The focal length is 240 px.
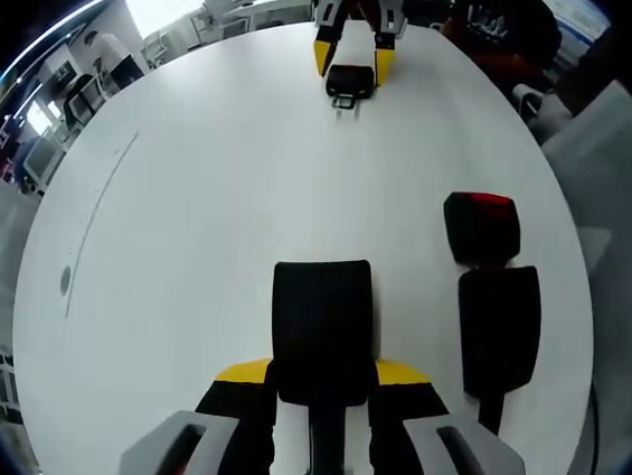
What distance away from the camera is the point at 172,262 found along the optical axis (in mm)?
161

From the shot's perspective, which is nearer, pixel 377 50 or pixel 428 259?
pixel 428 259

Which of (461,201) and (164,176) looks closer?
(461,201)

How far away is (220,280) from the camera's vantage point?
150 millimetres

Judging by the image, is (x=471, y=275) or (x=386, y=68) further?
(x=386, y=68)

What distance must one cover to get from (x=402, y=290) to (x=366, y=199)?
6.7cm

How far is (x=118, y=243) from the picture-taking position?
0.180 metres

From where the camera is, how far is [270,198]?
0.566ft

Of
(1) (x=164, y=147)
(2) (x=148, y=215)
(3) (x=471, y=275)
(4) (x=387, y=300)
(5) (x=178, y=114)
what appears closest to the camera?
(3) (x=471, y=275)

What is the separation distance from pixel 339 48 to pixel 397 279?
0.365 meters

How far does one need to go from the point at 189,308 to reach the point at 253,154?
138mm

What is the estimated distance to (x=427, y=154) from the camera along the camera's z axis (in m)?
0.175

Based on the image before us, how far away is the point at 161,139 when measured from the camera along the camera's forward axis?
0.788 ft

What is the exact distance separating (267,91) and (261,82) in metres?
0.035

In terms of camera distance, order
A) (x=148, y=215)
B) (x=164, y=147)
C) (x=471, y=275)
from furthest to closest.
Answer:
(x=164, y=147) → (x=148, y=215) → (x=471, y=275)

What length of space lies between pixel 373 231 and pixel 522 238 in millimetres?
127

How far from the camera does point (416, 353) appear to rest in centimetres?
11.7

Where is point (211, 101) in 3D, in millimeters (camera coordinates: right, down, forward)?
(-139, -183, 258)

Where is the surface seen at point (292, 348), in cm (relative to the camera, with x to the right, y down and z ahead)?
(-1.1, 5.0, 9.8)

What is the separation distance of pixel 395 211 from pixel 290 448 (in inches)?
6.69

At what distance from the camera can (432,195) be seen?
0.519 feet

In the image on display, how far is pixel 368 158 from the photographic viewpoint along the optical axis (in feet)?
0.585

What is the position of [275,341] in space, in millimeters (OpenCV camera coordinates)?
(-19, 47, 100)
